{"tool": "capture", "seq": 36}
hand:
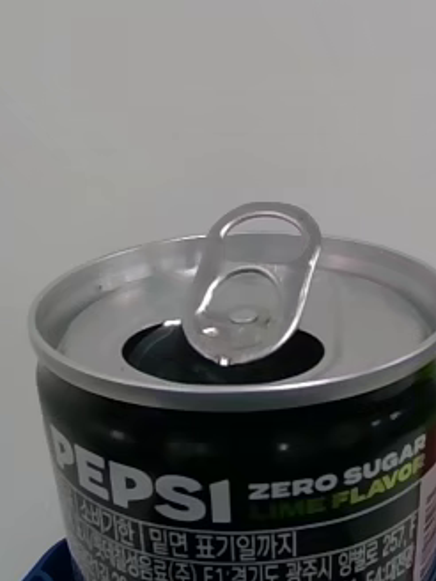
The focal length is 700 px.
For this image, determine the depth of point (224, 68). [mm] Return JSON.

{"estimate_mm": 259}

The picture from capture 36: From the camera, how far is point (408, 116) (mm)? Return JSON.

{"estimate_mm": 271}

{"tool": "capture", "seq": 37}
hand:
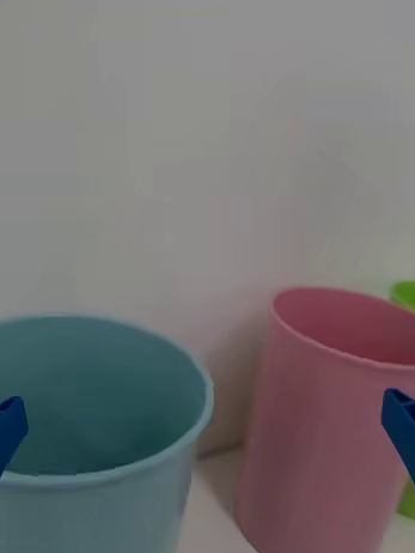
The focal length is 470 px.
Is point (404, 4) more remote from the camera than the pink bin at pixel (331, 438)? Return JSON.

{"estimate": true}

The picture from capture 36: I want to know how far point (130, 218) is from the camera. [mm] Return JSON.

{"estimate_mm": 270}

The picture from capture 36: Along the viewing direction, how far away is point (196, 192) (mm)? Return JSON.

{"estimate_mm": 268}

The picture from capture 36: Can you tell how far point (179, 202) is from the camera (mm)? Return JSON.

{"estimate_mm": 269}

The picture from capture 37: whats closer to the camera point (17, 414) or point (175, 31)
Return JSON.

{"estimate": "point (17, 414)"}

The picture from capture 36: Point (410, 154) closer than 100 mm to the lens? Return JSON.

{"estimate": false}

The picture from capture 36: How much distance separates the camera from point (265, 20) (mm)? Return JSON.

{"estimate_mm": 258}

